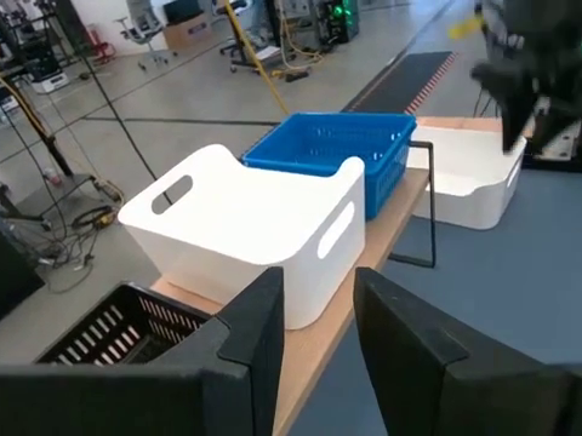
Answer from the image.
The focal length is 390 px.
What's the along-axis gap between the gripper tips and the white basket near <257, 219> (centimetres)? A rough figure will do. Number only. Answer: 30
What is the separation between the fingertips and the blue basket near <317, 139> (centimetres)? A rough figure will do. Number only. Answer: 39
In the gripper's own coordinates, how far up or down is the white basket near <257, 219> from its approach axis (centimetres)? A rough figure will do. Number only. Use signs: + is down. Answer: 9
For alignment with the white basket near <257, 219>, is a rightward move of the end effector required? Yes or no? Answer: no
